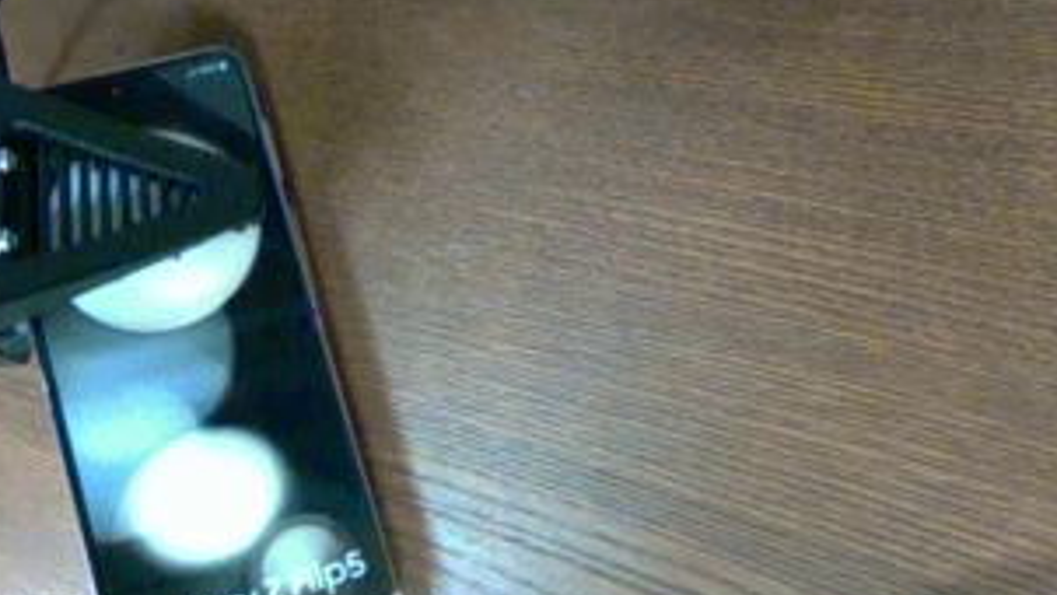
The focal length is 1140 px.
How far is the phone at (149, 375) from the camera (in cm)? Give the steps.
Real span ≈ 7.4 cm
Opposite edges: (55, 401), (322, 329)
Span in pixels = sqrt((322 - 55)^2 + (401 - 329)^2) = 277 px
Depth = focal length * real span / span in pixels = 1140 * 7.4 / 277 = 30.5 cm
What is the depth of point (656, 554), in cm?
25.7
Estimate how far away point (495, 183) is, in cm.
28.1
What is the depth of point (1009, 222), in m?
0.213
